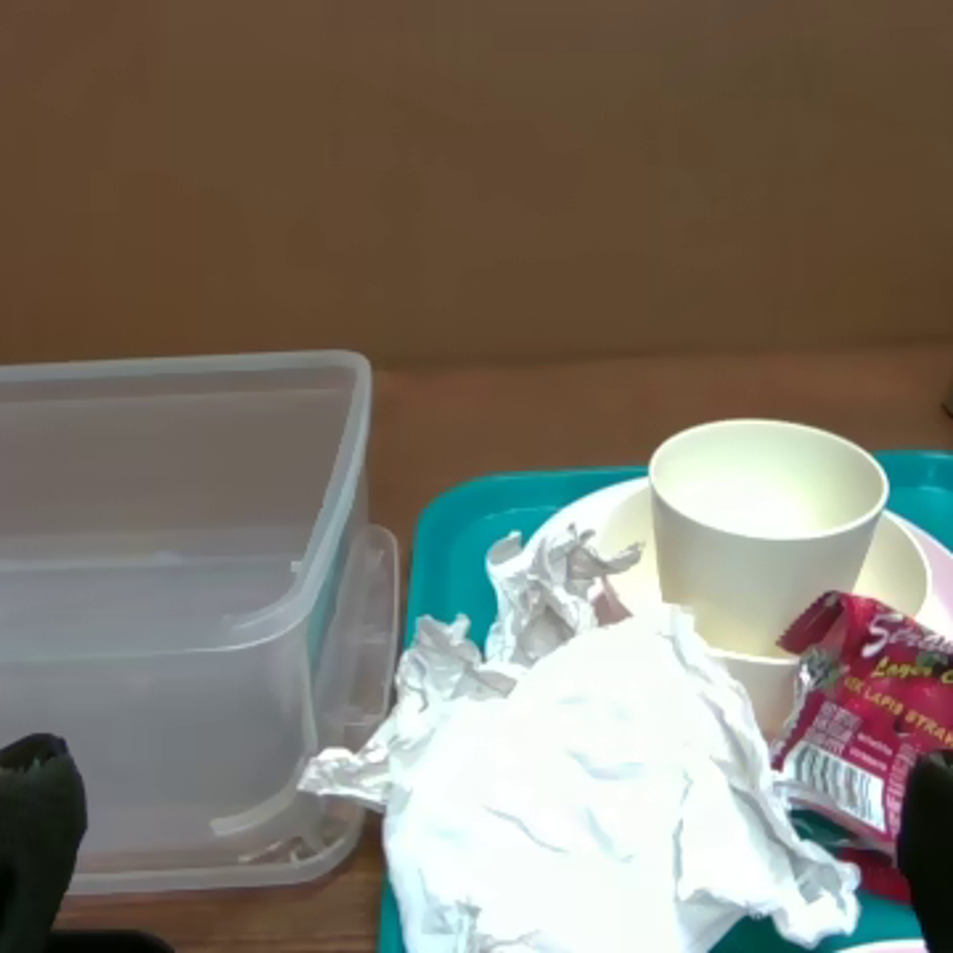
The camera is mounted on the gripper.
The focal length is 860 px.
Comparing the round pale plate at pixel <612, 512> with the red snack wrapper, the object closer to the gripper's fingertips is the red snack wrapper.
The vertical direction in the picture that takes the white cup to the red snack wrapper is down.
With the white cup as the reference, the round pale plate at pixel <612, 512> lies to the left in the picture.
